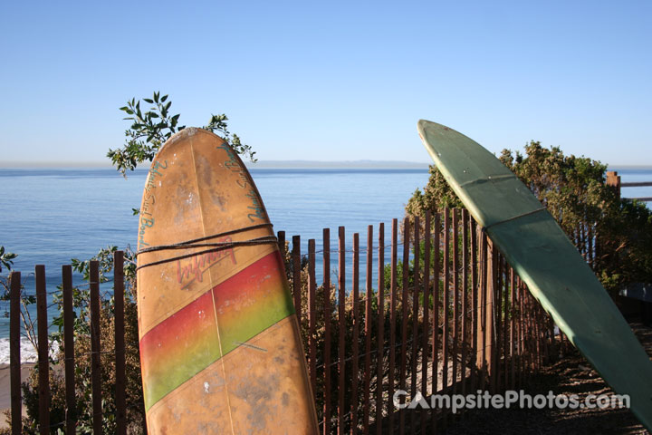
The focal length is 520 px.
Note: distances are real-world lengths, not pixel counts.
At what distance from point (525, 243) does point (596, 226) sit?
321cm

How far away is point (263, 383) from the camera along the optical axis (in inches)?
97.4

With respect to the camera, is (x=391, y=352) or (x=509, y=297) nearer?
(x=391, y=352)

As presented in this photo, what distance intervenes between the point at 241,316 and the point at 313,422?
0.62 meters

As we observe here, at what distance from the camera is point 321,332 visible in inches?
143

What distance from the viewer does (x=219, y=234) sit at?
2.79 m

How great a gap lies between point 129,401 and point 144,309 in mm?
971

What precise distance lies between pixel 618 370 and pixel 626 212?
3.97 metres

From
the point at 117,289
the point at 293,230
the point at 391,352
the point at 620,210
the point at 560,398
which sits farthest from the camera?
the point at 293,230

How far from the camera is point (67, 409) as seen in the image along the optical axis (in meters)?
2.32

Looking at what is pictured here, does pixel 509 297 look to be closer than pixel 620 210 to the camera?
Yes

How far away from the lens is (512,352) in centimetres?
484

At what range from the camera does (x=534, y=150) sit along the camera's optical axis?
277 inches

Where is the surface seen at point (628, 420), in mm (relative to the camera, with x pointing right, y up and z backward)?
(2453, -1646, -4230)

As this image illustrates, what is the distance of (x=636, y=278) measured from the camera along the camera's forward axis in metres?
6.96

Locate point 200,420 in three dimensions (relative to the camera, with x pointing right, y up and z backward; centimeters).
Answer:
(-59, -96, -246)

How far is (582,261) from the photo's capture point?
395cm

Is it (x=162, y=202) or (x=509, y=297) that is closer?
(x=162, y=202)

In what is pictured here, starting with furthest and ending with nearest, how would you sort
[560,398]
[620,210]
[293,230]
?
[293,230], [620,210], [560,398]

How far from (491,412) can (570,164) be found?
4.09 m

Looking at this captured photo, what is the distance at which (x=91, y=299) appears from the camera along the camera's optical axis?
7.73 ft

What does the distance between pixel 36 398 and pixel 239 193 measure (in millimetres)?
1819

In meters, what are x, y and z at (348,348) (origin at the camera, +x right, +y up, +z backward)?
(0.16, -0.94, -3.76)
